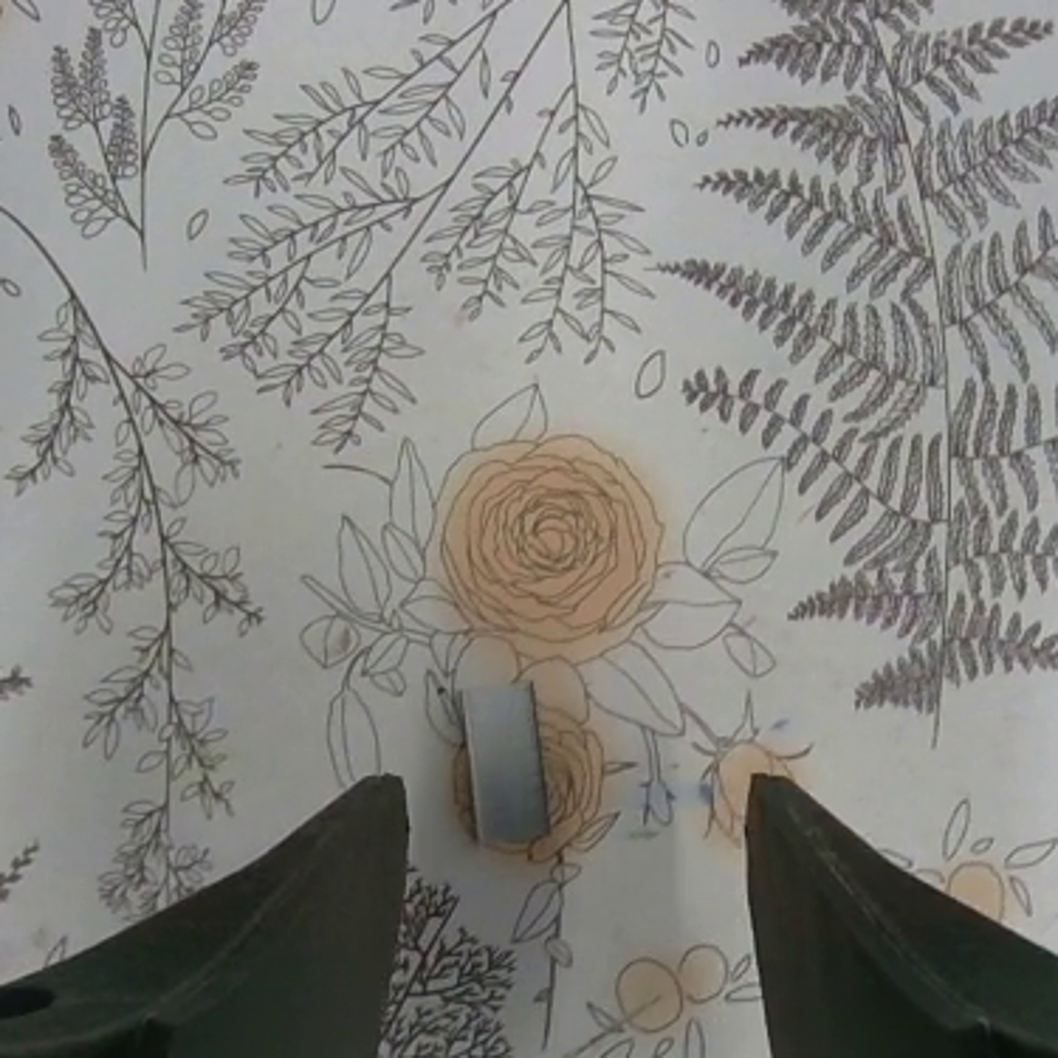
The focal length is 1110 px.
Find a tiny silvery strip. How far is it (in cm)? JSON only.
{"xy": [500, 715], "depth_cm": 19.1}
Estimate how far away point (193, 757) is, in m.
0.19
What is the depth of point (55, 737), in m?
0.18
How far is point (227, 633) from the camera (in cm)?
18.9
